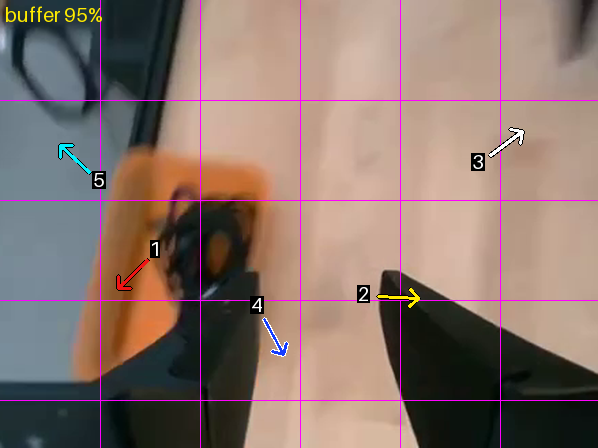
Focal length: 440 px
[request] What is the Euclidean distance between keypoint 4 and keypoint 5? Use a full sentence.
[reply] The direct distance between keypoint 4 and keypoint 5 works out to 128.1 centimetres.
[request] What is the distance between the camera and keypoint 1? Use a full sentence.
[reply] In camera coordinates, keypoint 1 has a depth of 36.5 centimetres.
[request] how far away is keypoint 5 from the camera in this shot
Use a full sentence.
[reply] In camera coordinates, keypoint 5 has a depth of 135.3 centimetres.
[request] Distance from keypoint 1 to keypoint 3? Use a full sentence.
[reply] Keypoint 1 lies at a distance from keypoint 3 of about 36.5 centimetres.
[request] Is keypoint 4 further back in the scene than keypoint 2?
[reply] yes
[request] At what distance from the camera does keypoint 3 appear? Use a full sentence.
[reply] From where the picture was taken, keypoint 3 is about 37.6 centimetres away.
